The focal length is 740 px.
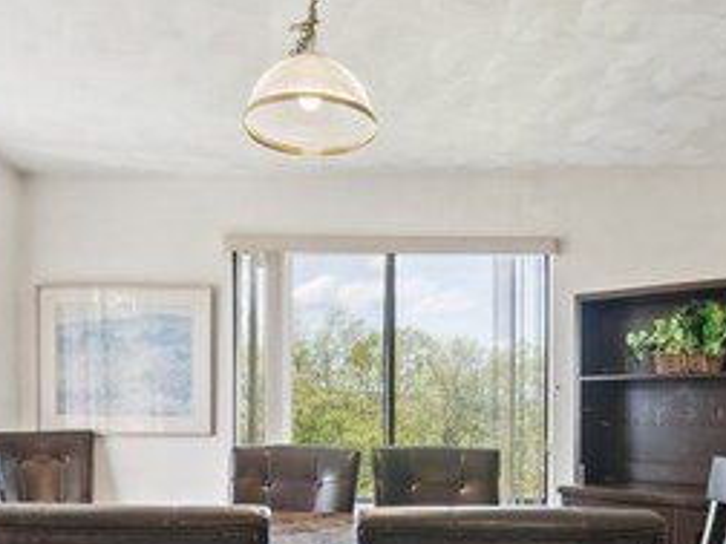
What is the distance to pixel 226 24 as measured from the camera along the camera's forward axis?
2.55 m

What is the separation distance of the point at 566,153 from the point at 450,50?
1.31 meters

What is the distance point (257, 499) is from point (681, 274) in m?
2.56

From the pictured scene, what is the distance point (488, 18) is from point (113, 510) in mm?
1967

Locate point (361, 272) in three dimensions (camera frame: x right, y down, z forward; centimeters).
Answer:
(-1, 3, 409)

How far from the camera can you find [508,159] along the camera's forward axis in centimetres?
387

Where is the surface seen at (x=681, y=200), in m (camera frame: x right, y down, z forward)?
(1.69, -0.35, 4.00)

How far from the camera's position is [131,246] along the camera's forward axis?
4.08m

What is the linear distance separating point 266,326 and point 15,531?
290cm

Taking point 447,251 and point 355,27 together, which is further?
point 447,251

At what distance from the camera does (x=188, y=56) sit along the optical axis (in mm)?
2776

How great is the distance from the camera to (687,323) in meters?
3.29

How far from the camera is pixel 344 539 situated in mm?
1986

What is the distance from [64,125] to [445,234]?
1.91 m

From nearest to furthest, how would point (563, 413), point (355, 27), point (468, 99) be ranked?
point (355, 27) → point (468, 99) → point (563, 413)

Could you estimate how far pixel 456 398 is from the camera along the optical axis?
13.1 feet

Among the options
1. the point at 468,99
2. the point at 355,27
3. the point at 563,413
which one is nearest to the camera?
the point at 355,27

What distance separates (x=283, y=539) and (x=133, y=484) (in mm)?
2165

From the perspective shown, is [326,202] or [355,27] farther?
[326,202]

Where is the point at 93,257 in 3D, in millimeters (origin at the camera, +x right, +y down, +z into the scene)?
(-1455, -46, 4078)

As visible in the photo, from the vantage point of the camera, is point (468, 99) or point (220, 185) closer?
point (468, 99)

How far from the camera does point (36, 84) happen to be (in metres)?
3.05

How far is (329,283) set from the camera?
4091 millimetres
